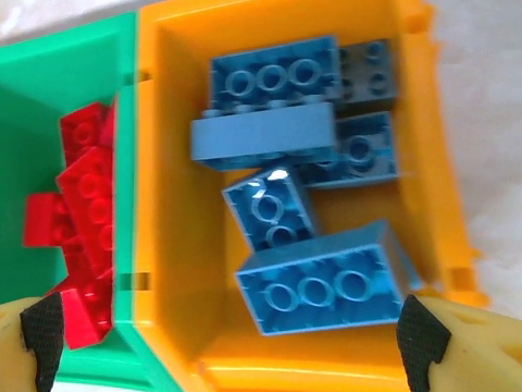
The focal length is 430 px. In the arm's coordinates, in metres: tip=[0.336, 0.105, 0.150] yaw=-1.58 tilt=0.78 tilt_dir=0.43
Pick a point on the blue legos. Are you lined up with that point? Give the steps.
Blue legos: pixel (313, 289)
Where the gripper would land, going straight down: (313, 292)
Gap right in the picture ≈ 0.001 m
Gap up in the picture ≈ 0.001 m
Picture right, in the arm's axes = (cos(yaw), sin(yaw)) = (cos(-1.58), sin(-1.58)) = (-0.009, -1.000)
Picture up, in the arm's axes = (-sin(yaw), cos(yaw)) = (1.000, -0.009)
Move = gap right × picture right + gap up × picture up = 0.001 × (-0.009, -1.000) + 0.001 × (1.000, -0.009) = (0.001, -0.001) m
New position = tip + move = (0.336, 0.105) + (0.001, -0.001) = (0.337, 0.104) m
Length of the move = √(0.001² + (-0.001)²) = 0.001 m
Lined up (within 0.02 m)? 0.001 < 0.02, so yes
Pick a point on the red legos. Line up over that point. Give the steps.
Red legos: pixel (90, 196)
Where the gripper would land, going straight down: (313, 292)
Gap right in the picture ≈ -0.116 m
Gap up in the picture ≈ 0.046 m
Picture right, in the arm's axes = (cos(yaw), sin(yaw)) = (cos(-1.58), sin(-1.58)) = (-0.009, -1.000)
Picture up, in the arm's axes = (-sin(yaw), cos(yaw)) = (1.000, -0.009)
Move = gap right × picture right + gap up × picture up = -0.116 × (-0.009, -1.000) + 0.046 × (1.000, -0.009) = (0.047, 0.116) m
New position = tip + move = (0.336, 0.105) + (0.047, 0.116) = (0.383, 0.221) m
Length of the move = √(0.047² + 0.116²) = 0.125 m
Lined up already (within 0.02 m)? 0.125 ≥ 0.02, so no
